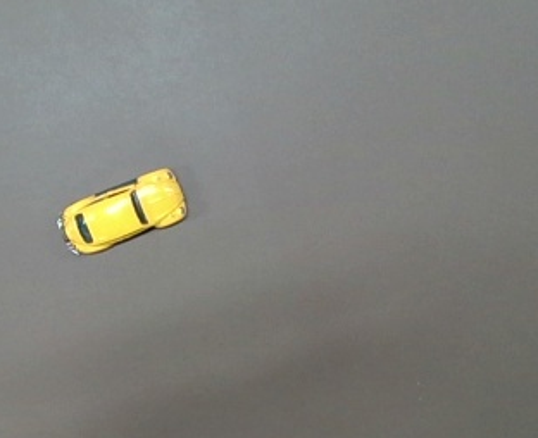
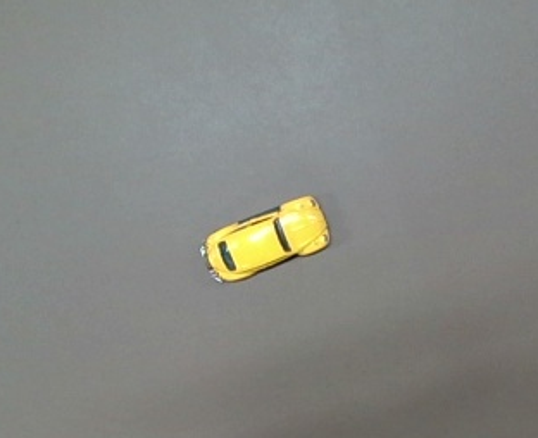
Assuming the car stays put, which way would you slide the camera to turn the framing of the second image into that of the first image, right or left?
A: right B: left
A
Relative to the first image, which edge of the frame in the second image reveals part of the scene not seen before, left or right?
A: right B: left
B
